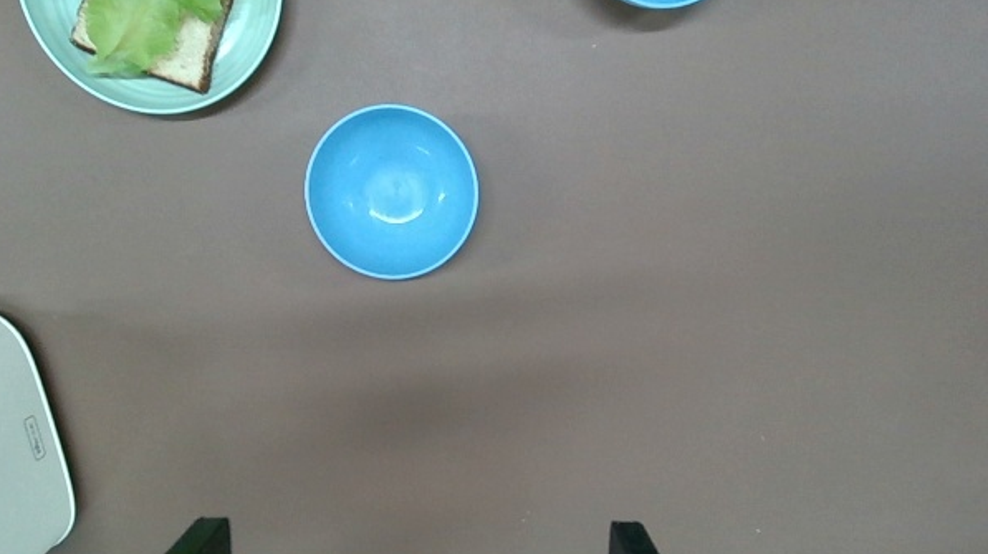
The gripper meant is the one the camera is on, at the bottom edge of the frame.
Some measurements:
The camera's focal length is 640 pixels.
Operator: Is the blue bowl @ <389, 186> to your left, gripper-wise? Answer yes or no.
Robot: yes
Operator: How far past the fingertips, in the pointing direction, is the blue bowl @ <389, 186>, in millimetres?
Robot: 386 millimetres forward.
